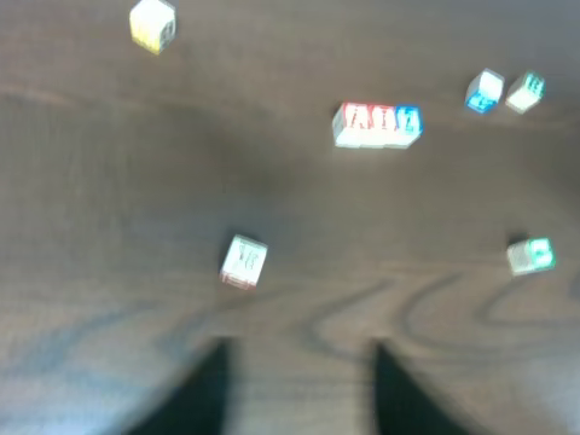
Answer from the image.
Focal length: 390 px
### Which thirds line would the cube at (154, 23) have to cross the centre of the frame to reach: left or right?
Right.

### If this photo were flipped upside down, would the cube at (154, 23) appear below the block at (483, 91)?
Yes.

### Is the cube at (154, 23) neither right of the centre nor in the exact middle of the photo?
Yes.

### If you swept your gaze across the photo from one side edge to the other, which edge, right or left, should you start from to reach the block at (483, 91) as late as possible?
Left.

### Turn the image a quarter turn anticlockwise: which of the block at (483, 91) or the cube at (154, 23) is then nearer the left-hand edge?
The cube.

